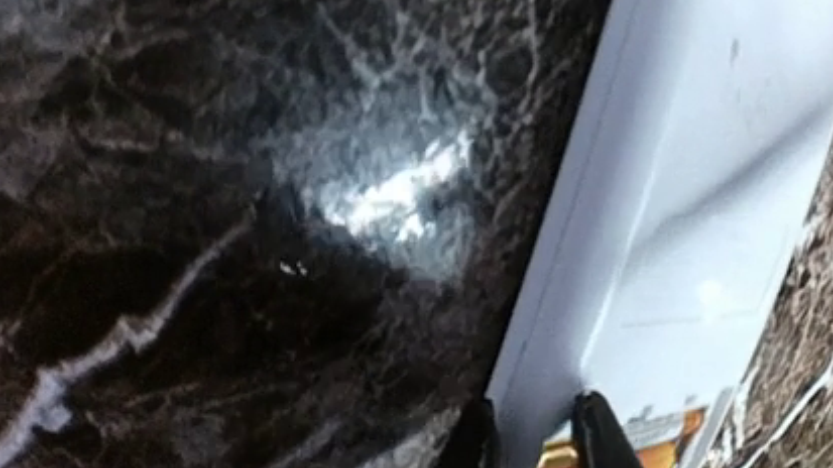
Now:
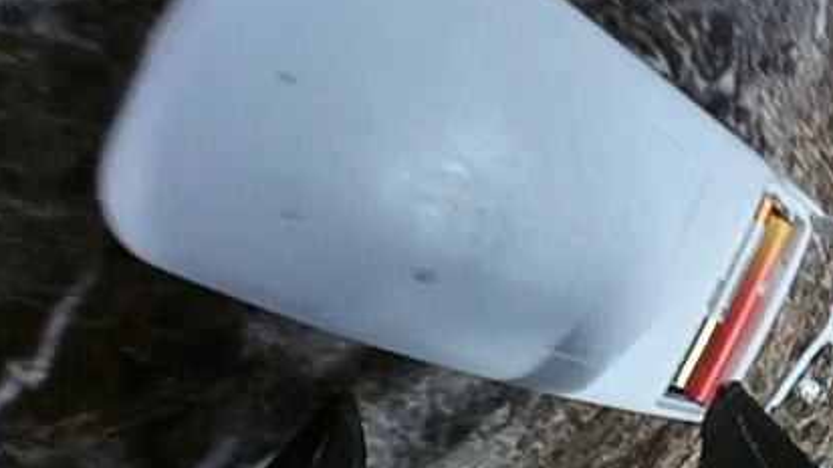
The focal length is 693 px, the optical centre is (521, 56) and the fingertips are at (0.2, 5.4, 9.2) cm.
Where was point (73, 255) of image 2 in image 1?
[225, 206]
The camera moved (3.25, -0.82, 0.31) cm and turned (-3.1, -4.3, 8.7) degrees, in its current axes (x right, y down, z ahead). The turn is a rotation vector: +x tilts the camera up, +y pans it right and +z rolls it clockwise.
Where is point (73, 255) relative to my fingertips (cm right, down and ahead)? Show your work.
In image 1: (225, 206)
Lens distortion: too large to triangulate
Depth by eye ≈ 7.5 cm
Right of the camera ≈ -5.9 cm
Down from the camera ≈ 2.6 cm
From the fingertips = (right, down, depth) - fingertips = (-5.9, 2.6, 7.5) - (0.2, 5.4, 9.2) = (-6.1, -2.8, -1.7) cm
Would the fingertips close on that exact spot? no
